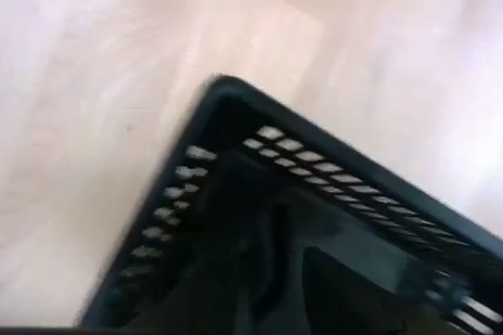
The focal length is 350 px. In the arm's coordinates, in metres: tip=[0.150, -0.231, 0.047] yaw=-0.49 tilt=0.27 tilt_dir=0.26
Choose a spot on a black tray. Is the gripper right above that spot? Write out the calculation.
Black tray: pixel (339, 206)
Spot straight below the gripper: (243, 232)
Gap right in the image ≈ 0.041 m
Gap up in the image ≈ 0.010 m
Image right, in the arm's axes = (cos(yaw), sin(yaw)) = (cos(-0.49), sin(-0.49)) = (0.882, -0.471)
Image up, in the arm's axes = (-sin(yaw), cos(yaw)) = (0.471, 0.882)
Move = gap right × image right + gap up × image up = 0.041 × (0.882, -0.471) + 0.010 × (0.471, 0.882) = (0.041, -0.010) m
Target = tip + move = (0.150, -0.231) + (0.041, -0.010) = (0.191, -0.241) m
Distance to move = √(0.041² + (-0.010)²) = 0.042 m
Lined up (within 0.02 m)? 0.042 ≥ 0.02, so no
